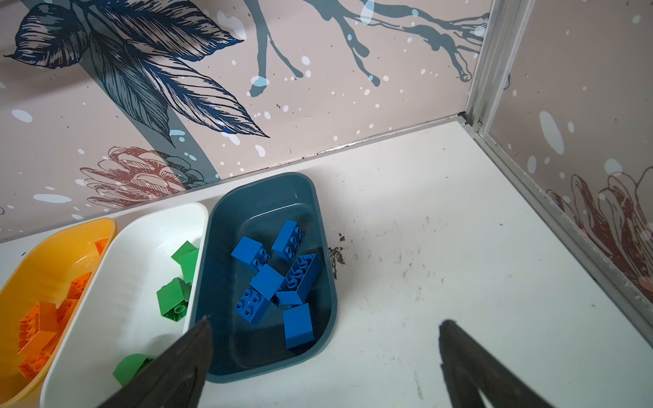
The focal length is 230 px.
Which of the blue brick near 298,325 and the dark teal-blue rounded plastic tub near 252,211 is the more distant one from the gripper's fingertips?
The dark teal-blue rounded plastic tub.
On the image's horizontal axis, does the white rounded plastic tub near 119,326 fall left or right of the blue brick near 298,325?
Left.
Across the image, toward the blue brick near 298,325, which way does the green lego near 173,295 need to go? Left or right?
Right.
